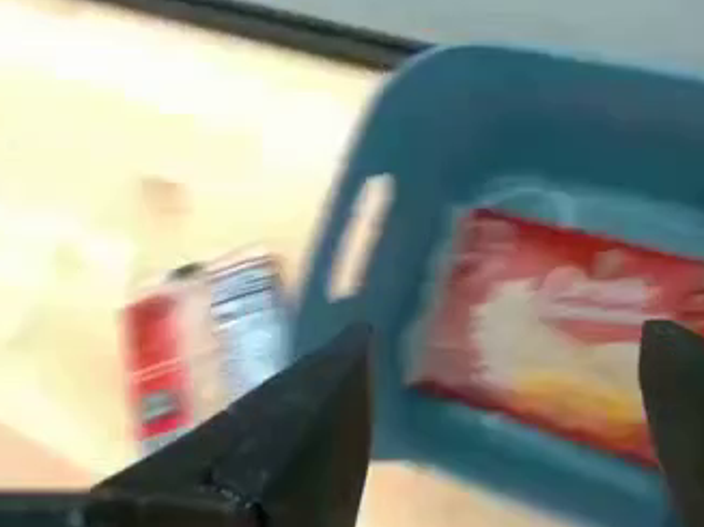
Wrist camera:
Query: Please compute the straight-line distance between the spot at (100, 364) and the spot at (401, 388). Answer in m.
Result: 0.211
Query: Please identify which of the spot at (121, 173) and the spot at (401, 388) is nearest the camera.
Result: spot at (401, 388)
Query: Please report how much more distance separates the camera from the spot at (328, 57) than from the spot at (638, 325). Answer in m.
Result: 0.121
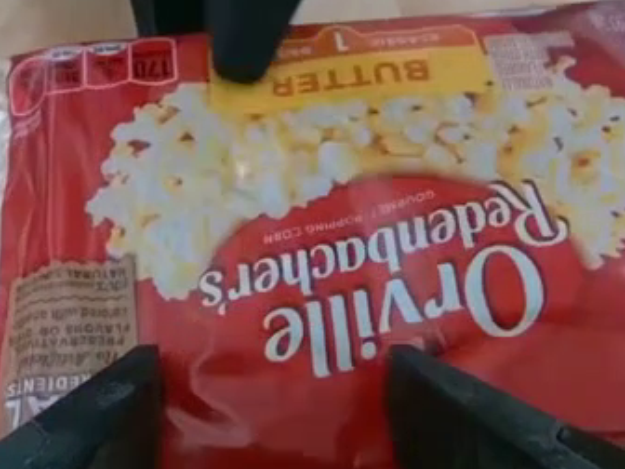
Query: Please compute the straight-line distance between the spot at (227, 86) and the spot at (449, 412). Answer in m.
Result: 0.082
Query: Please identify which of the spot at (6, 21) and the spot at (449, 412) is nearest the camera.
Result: spot at (449, 412)
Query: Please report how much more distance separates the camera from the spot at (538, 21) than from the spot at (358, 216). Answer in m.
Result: 0.028
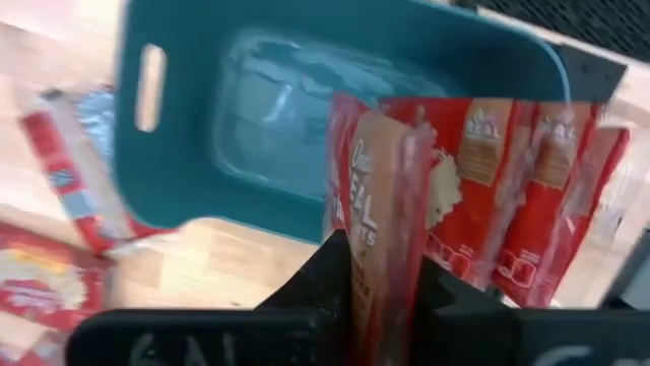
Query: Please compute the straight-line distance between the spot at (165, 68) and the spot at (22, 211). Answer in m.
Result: 0.279
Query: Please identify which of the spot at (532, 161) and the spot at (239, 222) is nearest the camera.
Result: spot at (532, 161)
